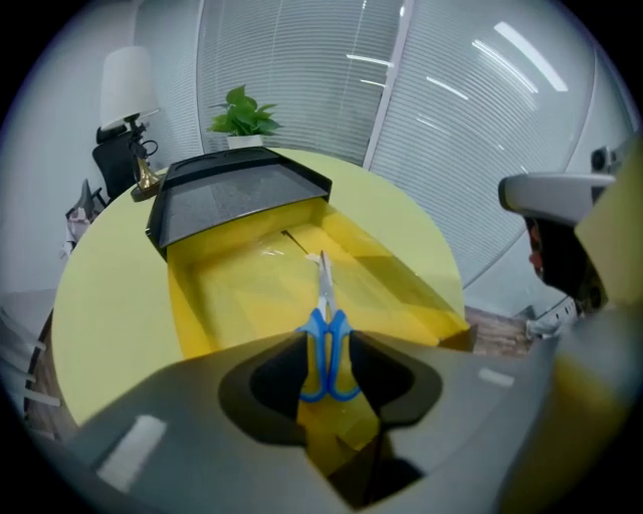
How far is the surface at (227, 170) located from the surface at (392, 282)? about 0.301 m
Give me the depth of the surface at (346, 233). about 0.197 m
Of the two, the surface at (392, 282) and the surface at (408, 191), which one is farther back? the surface at (408, 191)
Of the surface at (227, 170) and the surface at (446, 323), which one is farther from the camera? the surface at (227, 170)
